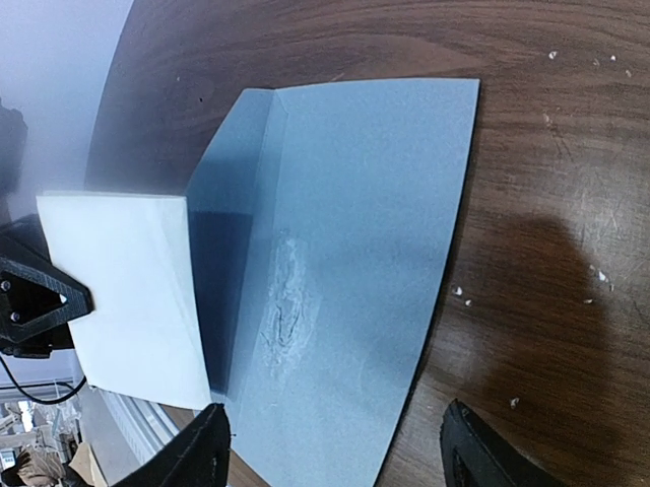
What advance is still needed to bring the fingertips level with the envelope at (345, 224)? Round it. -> I'd say 3 inches.
